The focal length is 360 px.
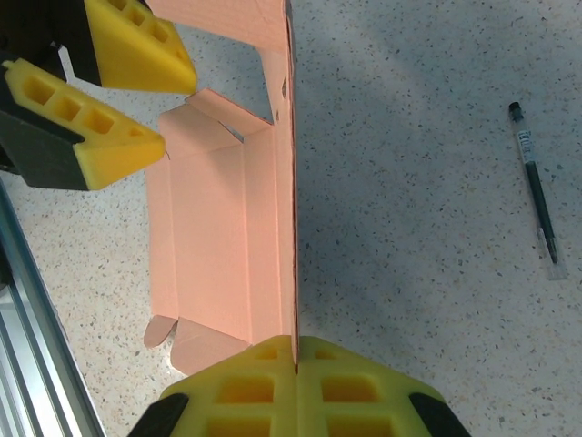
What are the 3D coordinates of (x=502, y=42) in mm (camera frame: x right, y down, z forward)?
(183, -157, 307)

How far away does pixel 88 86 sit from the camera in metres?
0.431

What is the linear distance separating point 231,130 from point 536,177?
9.06 inches

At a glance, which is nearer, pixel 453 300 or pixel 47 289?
pixel 453 300

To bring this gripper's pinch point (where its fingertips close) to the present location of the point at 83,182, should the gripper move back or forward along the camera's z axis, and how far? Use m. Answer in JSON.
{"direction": "forward", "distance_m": 0.068}

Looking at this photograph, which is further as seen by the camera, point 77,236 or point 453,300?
point 77,236

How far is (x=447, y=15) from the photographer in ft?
1.071

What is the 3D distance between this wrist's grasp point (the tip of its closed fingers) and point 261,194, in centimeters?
13.1

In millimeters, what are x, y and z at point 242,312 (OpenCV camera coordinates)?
(-34, 61, 242)

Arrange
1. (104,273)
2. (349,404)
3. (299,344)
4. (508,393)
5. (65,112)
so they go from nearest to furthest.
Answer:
1. (349,404)
2. (299,344)
3. (65,112)
4. (508,393)
5. (104,273)

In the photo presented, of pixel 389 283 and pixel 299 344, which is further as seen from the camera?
pixel 389 283

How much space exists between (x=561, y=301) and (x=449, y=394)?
104mm

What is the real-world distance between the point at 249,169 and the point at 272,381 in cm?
16.5

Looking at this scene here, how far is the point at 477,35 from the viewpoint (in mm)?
314

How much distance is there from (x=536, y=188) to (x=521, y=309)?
9.1 centimetres

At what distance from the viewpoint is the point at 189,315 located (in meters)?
0.290

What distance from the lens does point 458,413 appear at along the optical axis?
0.836 ft

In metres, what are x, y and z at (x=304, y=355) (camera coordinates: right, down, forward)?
(0.003, 0.030, 0.079)

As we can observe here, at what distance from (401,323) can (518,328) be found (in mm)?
82

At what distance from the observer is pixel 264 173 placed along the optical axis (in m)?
0.208

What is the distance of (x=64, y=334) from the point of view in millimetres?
364

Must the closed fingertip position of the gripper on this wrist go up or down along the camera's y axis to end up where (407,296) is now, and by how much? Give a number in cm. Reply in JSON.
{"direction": "down", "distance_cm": 2.4}

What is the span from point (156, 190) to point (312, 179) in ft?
0.448

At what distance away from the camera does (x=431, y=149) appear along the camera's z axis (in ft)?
0.994

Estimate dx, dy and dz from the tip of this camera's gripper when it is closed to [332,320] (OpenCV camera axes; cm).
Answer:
(3.2, 4.7, 20.1)

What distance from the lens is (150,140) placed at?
0.527ft

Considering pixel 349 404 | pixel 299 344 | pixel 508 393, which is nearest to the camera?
pixel 349 404
